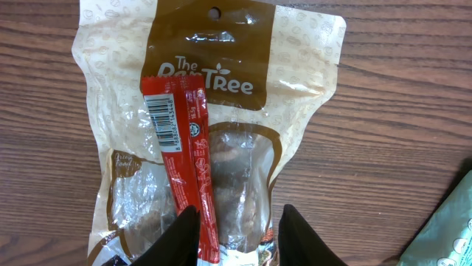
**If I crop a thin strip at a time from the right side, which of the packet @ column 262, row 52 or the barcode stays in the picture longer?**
the barcode

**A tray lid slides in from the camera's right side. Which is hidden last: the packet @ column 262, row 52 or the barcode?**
the barcode

